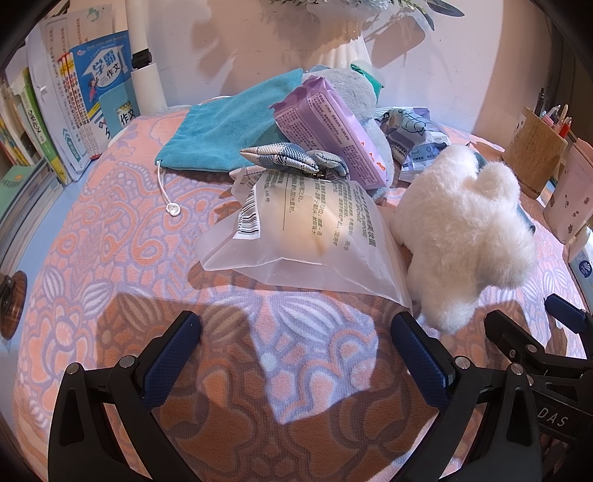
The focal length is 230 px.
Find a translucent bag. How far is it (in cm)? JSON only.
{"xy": [297, 237], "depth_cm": 8.6}
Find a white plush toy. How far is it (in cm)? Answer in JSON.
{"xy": [460, 237], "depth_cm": 6.8}
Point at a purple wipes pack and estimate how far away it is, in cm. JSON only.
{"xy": [330, 130], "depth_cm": 10.9}
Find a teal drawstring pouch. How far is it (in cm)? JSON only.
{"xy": [230, 130], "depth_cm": 16.5}
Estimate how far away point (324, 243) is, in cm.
8.6
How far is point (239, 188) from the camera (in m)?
0.114
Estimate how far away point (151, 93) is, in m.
0.249
